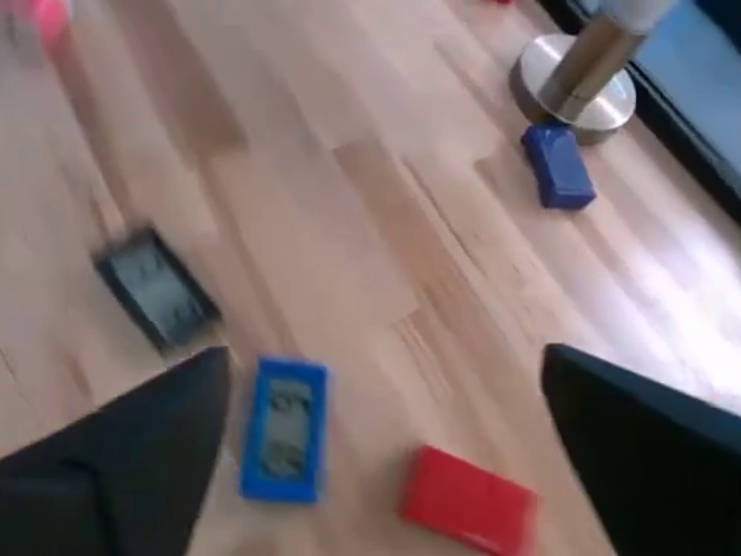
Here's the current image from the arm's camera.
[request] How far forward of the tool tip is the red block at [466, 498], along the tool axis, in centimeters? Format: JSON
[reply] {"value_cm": 8.6}
